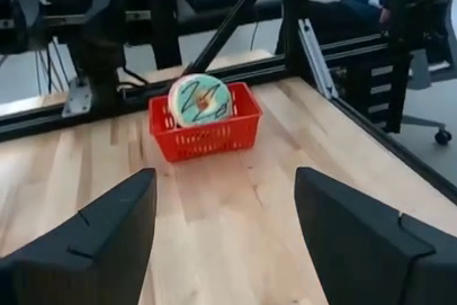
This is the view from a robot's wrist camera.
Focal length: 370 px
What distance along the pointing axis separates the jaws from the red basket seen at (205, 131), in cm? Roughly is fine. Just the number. 35
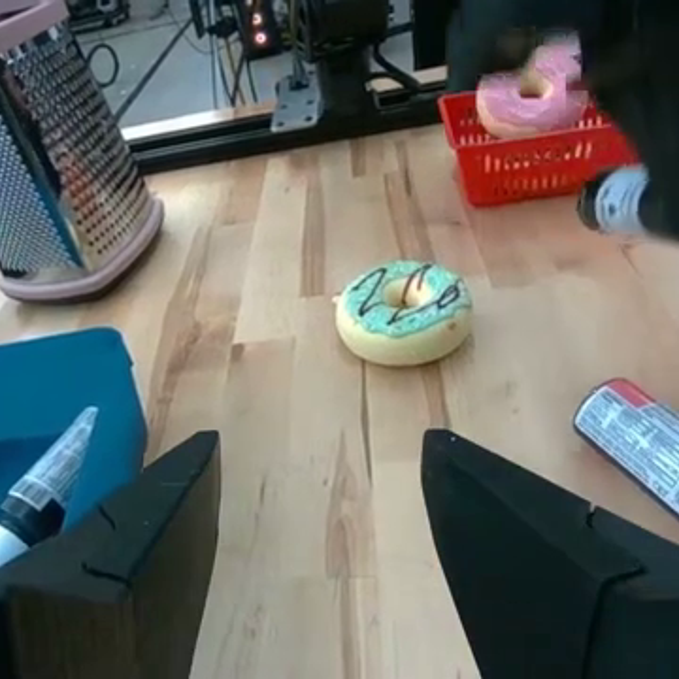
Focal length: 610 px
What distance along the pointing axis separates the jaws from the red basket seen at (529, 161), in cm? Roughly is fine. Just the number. 38
